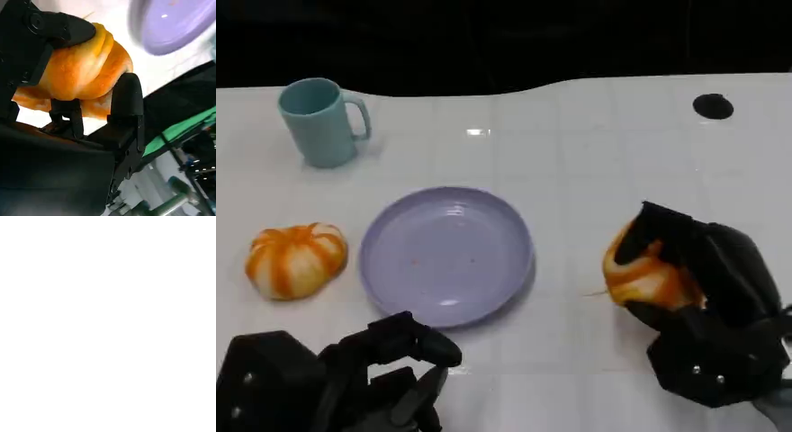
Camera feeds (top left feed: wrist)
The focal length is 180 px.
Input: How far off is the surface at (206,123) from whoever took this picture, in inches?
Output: about 50.7 in
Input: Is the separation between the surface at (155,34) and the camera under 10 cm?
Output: no
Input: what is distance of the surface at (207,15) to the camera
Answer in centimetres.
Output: about 31.4 cm
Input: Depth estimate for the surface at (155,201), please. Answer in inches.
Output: about 65.7 in
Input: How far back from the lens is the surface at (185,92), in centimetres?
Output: about 91.7 cm
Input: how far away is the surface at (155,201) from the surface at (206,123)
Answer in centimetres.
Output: about 92.3 cm
